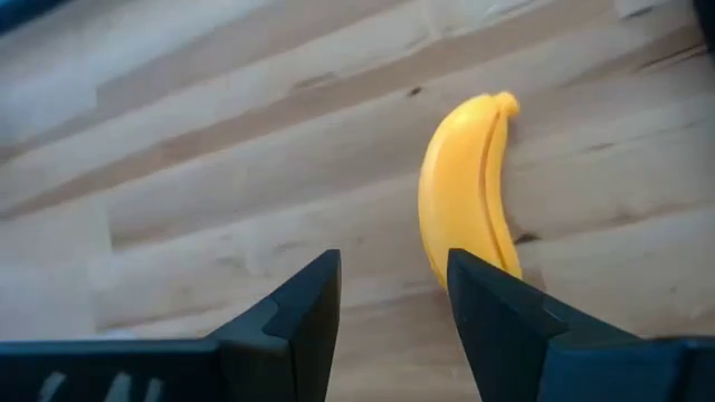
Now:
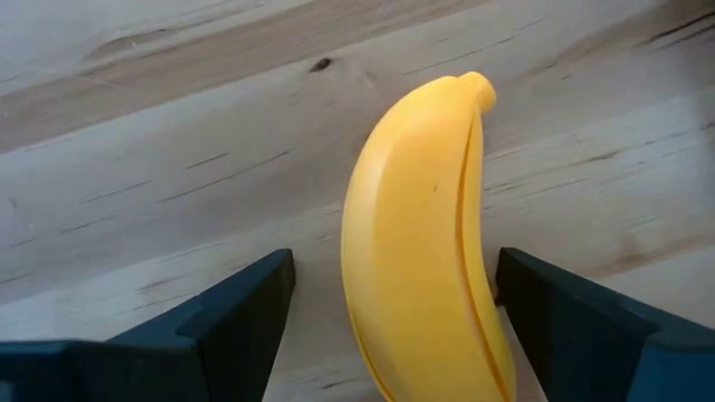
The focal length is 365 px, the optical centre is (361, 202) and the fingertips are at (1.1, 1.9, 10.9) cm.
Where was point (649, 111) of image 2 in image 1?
[641, 115]
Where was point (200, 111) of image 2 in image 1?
[344, 119]
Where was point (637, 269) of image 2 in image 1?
[628, 226]
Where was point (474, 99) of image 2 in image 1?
[500, 110]
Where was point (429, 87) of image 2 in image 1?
[475, 101]
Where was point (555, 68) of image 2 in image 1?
[570, 87]
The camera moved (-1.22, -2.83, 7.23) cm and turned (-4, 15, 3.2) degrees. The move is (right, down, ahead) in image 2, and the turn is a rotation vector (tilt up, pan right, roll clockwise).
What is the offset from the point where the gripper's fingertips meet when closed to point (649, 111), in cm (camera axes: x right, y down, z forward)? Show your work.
Same point in image 1: (641, 115)
Lens distortion: small
Corrected for the turn = (641, 115) rotated by (4, -15, -3.2) degrees = (511, 91)
Shift in x = 511 − 649 = -138 px
Pixels from centre = 511 − 361 = 150 px
Depth = (focal length × move right − pixels from centre × move ahead) ÷ shift = (365 × (-1.22) − 150 × 7.23) ÷ (-138) = (-445.3 − 1084.5) ÷ (-138) = -1529.8 ÷ (-138) = 11.1 cm
Right of the camera = (x − centre x) × depth ÷ focal length = (649 − 361) × 11.1 ÷ 365 = 8.8 cm
Down from the camera = (y − centre y) × depth ÷ focal length = (111 − 202) × 11.1 ÷ 365 = -2.8 cm
Offset = (right, down, depth) − fingertips = (8.8, -2.8, 11.1) − (1.1, 1.9, 10.9) = (7.7, -4.7, 0.2) cm
Between the fingers? no
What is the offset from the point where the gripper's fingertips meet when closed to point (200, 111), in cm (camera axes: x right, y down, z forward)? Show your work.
Same point in image 1: (344, 119)
Lens distortion: small
Corrected for the turn = (344, 119) rotated by (4, -15, -3.2) degrees = (238, 91)
Shift in x = 238 − 200 = 38 px
Pixels from centre = 238 − 361 = -123 px
Depth = (focal length × move right − pixels from centre × move ahead) ÷ shift = (365 × (-1.22) − (-123) × 7.23) ÷ 38 = (-445.3 − (-889.29)) ÷ 38 = 443.99 ÷ 38 = 11.7 cm
Right of the camera = (x − centre x) × depth ÷ focal length = (200 − 361) × 11.7 ÷ 365 = -5.2 cm
Down from the camera = (y − centre y) × depth ÷ focal length = (111 − 202) × 11.7 ÷ 365 = -2.9 cm
Offset = (right, down, depth) − fingertips = (-5.2, -2.9, 11.7) − (1.1, 1.9, 10.9) = (-6.3, -4.8, 0.8) cm
Between the fingers? no
